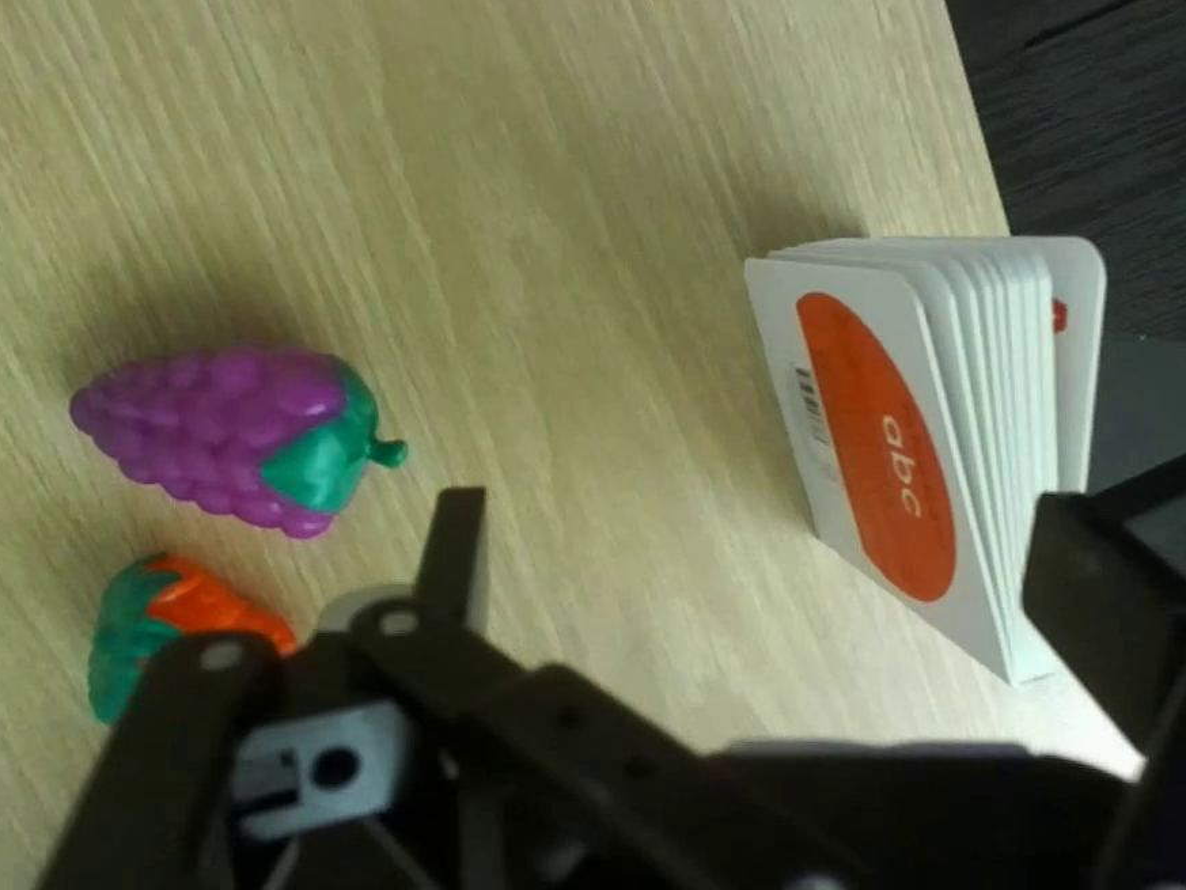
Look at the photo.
> An arrow in the image starts at the book near [932, 334] and ends at the purple toy fruit near [237, 425]. Ignoring vertical movement, which way does it point, left or right?
left
> To bring the purple toy fruit near [237, 425] into the middle of the view after focusing on the book near [932, 334], should I tell the operator to pan right or left?
left
